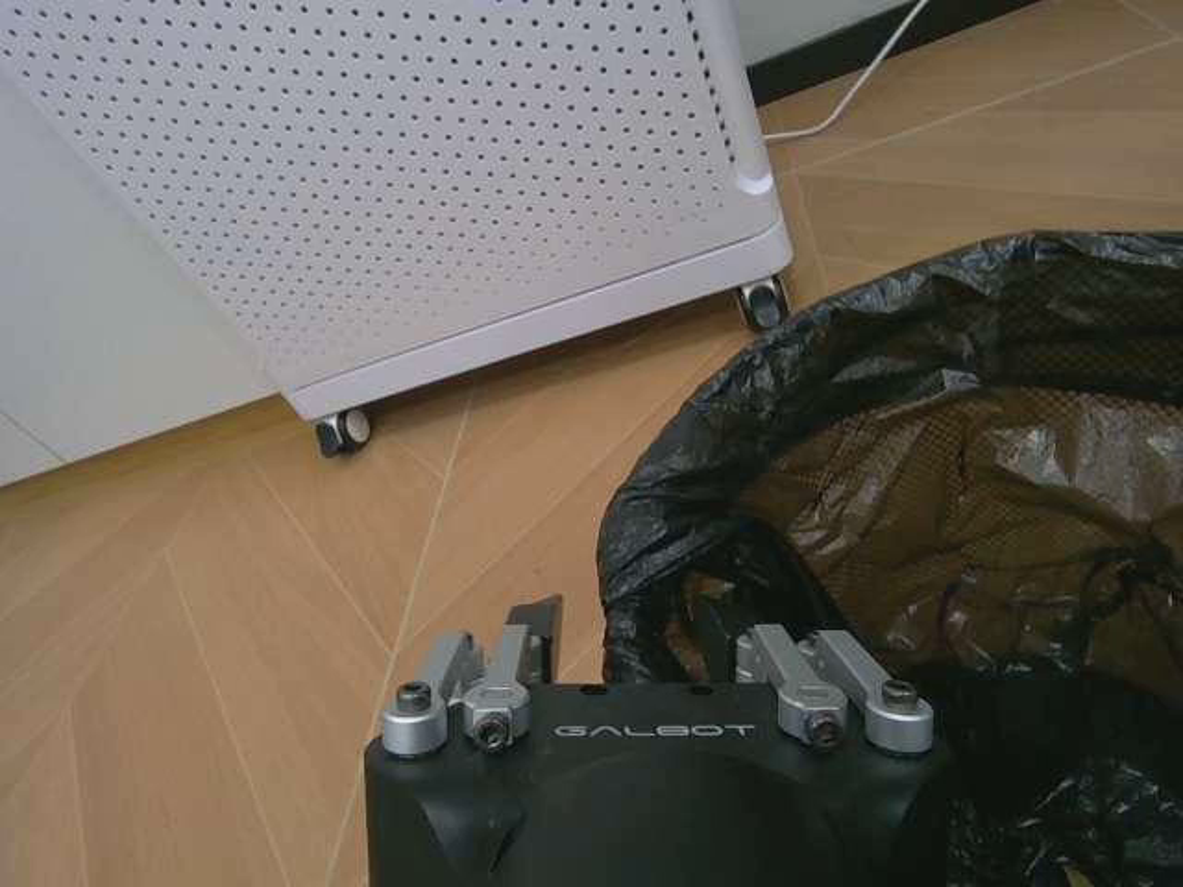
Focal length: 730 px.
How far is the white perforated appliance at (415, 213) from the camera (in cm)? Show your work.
Real span ≈ 57.6 cm
Edge pixels: (134, 213), (780, 213)
Span in pixels = 780 − 134 = 646 px
Distance = focal length × real span ÷ span in pixels = 730 × 57.6 ÷ 646 = 65.1 cm
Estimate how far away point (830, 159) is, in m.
0.876
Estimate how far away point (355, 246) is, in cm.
66.1
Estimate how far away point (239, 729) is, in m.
0.619
